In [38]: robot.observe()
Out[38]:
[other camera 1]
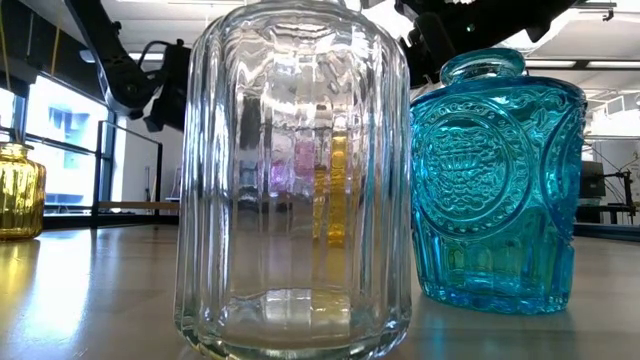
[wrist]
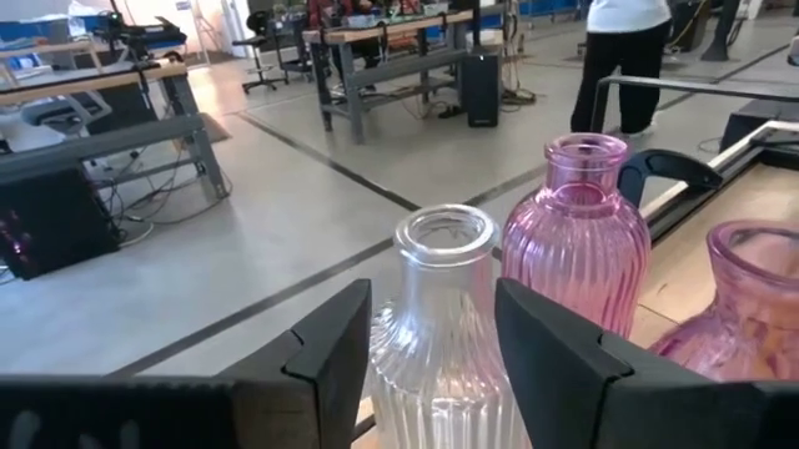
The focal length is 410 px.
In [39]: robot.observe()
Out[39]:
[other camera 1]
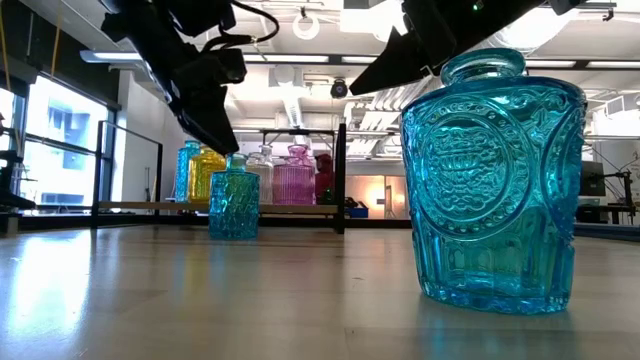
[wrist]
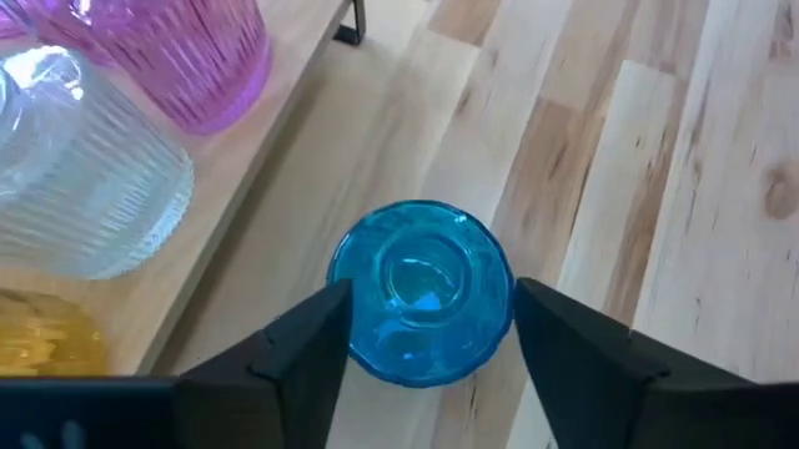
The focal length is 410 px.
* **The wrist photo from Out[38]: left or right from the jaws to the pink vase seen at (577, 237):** Right
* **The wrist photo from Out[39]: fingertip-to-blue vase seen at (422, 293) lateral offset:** 0.4 cm left
